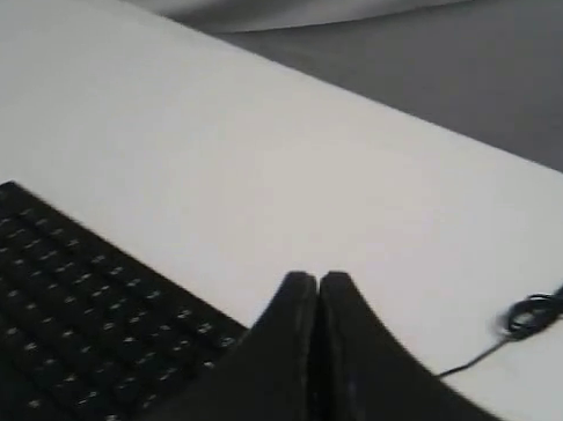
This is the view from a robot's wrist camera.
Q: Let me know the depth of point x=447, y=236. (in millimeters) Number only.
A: 514
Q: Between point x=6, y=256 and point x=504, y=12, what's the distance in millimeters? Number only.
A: 889
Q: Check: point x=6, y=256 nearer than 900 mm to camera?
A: yes
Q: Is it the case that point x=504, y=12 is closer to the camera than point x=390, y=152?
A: no
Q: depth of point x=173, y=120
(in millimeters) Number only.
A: 642
